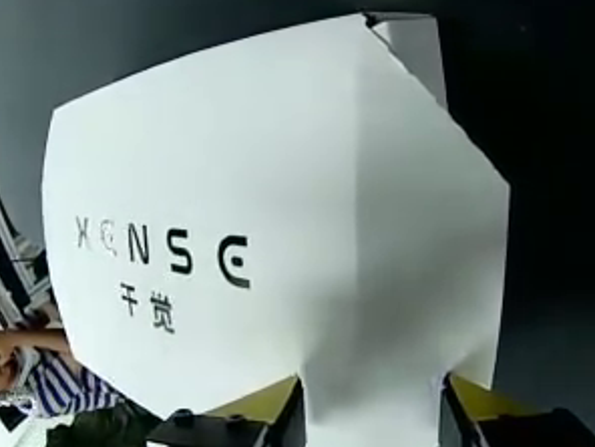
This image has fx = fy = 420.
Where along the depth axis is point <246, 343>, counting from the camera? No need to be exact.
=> 0.14 m
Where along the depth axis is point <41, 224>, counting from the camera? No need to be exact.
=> 0.45 m
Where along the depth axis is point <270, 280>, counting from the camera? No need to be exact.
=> 0.12 m
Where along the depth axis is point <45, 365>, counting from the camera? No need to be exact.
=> 1.24 m
